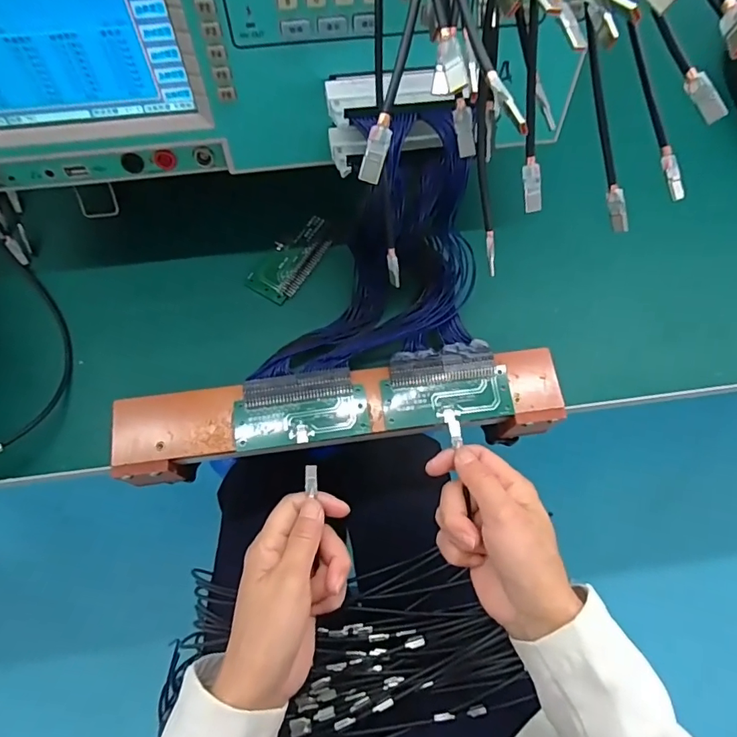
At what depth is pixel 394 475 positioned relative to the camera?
1.691 feet

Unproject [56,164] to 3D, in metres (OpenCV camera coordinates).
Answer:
(-0.206, -0.135, 0.327)

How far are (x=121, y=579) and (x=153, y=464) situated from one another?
1319mm

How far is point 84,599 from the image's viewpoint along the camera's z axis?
137.8 cm

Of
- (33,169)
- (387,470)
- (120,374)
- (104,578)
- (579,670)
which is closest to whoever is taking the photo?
(579,670)

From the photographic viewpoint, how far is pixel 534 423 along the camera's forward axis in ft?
1.24

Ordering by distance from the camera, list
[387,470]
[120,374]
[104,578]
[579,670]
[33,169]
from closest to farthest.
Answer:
[579,670] → [33,169] → [120,374] → [387,470] → [104,578]

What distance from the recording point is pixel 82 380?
15.34 inches

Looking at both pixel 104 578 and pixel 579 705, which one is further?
pixel 104 578

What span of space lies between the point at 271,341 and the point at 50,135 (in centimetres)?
19.9

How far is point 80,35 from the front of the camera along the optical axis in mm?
270

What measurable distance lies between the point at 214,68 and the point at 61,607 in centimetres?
154.2

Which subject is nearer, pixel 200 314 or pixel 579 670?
pixel 579 670

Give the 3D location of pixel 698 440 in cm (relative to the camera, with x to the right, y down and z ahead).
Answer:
(97.6, 21.3, 146.1)

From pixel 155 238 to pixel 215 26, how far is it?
0.745ft

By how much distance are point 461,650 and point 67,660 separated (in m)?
1.44

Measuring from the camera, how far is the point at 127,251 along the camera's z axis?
0.45 m

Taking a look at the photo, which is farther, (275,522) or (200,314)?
(200,314)

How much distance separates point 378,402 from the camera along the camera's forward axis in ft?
1.24

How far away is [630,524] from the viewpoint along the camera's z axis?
61.03 inches

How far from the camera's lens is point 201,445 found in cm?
36.4

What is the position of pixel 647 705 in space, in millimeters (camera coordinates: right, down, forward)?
(165, 199, 292)

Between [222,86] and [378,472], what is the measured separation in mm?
370
